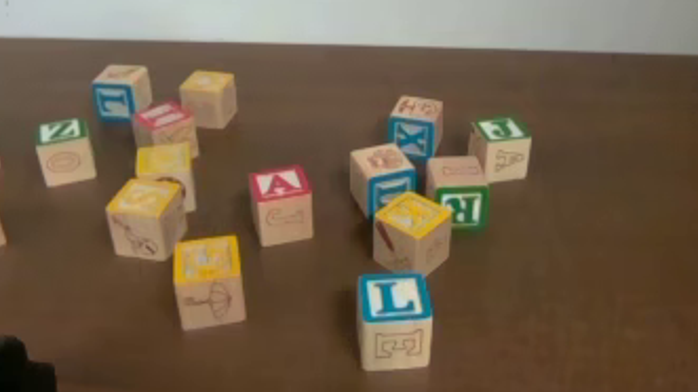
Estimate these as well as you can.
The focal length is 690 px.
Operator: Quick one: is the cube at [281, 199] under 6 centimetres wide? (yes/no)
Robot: yes
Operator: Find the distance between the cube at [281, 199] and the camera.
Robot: 37.0 centimetres
